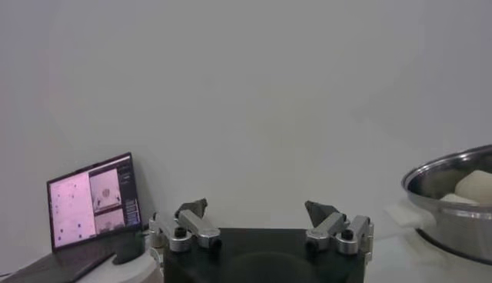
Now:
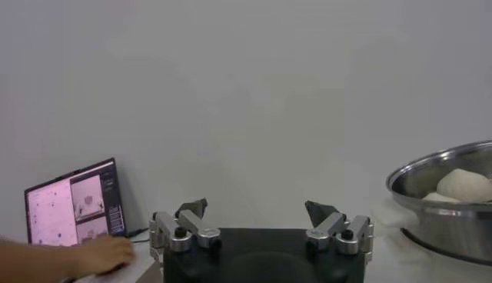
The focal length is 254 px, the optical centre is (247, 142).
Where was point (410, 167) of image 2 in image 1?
[427, 167]
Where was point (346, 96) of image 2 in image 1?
[362, 94]
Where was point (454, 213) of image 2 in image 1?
[473, 215]
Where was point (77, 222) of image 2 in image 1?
[95, 213]
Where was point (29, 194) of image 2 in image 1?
[51, 185]
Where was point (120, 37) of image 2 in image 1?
[138, 34]
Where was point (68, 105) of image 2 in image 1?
[88, 101]
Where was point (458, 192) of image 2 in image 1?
[478, 194]
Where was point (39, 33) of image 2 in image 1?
[62, 31]
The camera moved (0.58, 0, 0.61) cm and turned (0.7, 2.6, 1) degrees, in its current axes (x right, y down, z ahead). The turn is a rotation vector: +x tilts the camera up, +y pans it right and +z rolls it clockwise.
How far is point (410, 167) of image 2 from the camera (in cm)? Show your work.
Match in image 1: (427, 167)
Lens distortion: small
Corrected for the turn = (427, 167) rotated by (-0.7, -2.6, -1) degrees = (411, 166)
Parallax in x = 411 - 410 = 1 px, too small to triangulate
Depth ≈ 48.6 cm
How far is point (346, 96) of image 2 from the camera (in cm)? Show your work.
Match in image 1: (362, 94)
Lens distortion: small
Corrected for the turn = (362, 94) rotated by (-0.7, -2.6, -1) degrees = (347, 96)
Parallax in x = 347 - 346 = 1 px, too small to triangulate
Depth ≈ 67.3 cm
